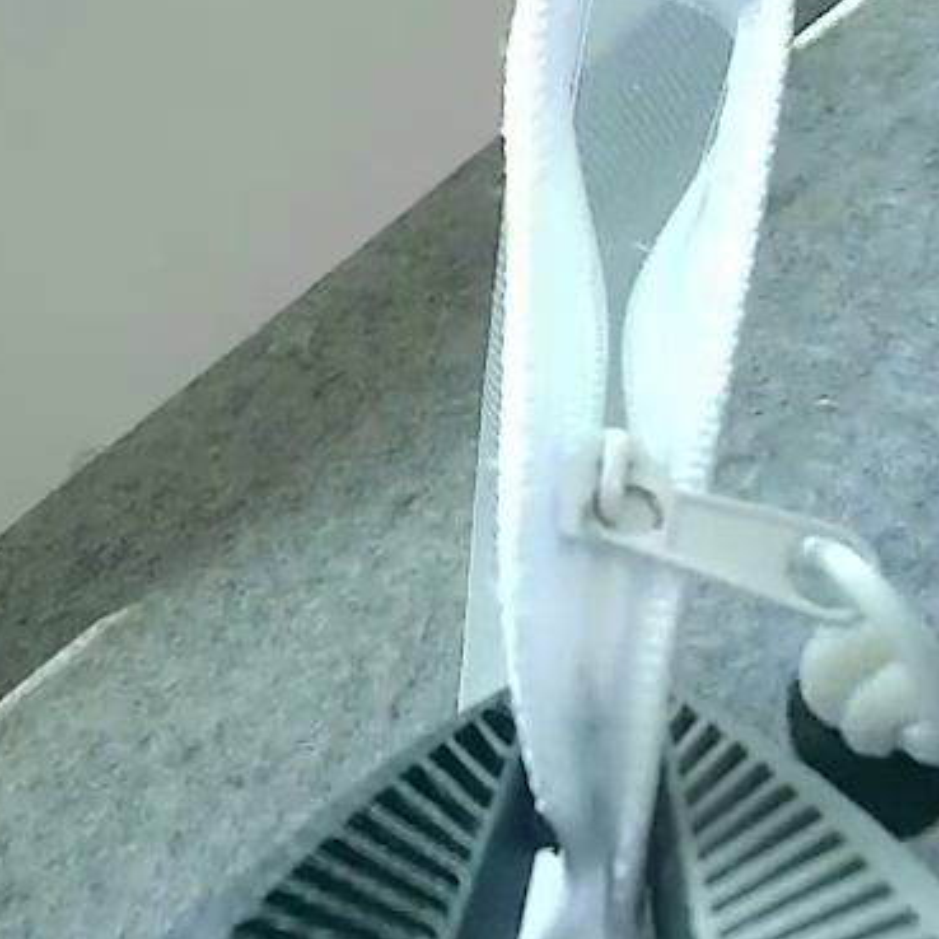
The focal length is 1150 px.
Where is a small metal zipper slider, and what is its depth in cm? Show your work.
Location: (624, 505)
Opposite edges: (568, 473), (816, 558)
Size in pixels = √((816 − 568)² + (558 − 473)²) = 262 px
Physical size ≈ 2.4 cm
Depth = focal length × physical size ÷ size in pixels = 1150 × 2.4 ÷ 262 = 10.5 cm
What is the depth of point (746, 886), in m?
0.098
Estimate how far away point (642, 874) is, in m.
0.117
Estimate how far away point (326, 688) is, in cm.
34.2
